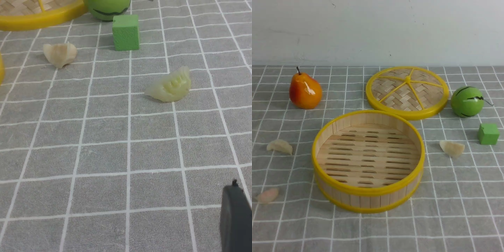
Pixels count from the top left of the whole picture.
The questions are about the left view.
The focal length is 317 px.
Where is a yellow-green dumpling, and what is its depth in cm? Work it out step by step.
Position in the image: (170, 85)
Endpoints: (152, 97), (190, 78)
Apparent span = sqrt((190 - 152)^2 + (97 - 78)^2) = 42 px
True span: about 4.9 cm
Depth = focal length * true span / apparent span = 317 * 4.9 / 42 = 37.0 cm
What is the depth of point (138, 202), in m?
0.262
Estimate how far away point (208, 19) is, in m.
0.507
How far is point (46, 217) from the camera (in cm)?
25.9
